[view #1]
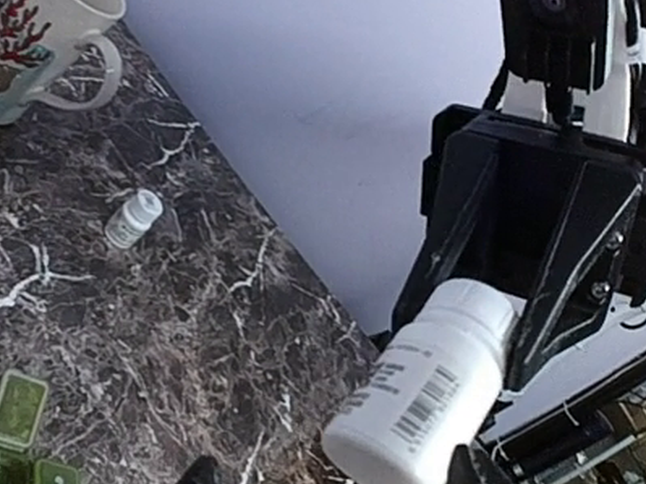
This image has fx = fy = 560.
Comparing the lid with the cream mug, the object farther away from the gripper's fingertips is the cream mug.
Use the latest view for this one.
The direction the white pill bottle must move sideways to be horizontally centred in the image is left.
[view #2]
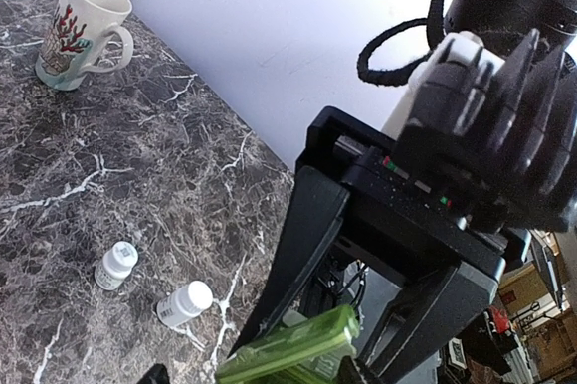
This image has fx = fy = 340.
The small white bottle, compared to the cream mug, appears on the right side in the image.
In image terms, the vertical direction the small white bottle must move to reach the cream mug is up.
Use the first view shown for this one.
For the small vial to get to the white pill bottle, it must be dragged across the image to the right.
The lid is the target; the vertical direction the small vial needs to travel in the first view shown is down.
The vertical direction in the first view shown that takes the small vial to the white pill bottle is down.
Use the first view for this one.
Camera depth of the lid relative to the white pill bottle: farther.
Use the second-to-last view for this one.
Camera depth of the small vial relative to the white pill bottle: farther.
